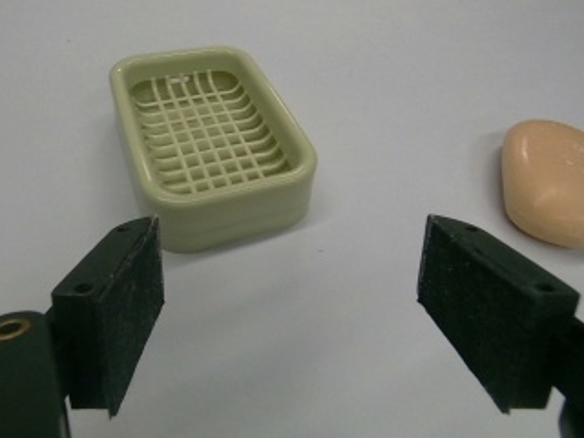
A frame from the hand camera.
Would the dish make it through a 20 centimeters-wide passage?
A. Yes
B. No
A. Yes
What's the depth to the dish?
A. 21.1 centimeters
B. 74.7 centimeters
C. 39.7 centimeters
A. 21.1 centimeters
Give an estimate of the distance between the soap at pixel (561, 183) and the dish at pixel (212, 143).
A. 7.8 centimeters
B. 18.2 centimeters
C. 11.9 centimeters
B. 18.2 centimeters
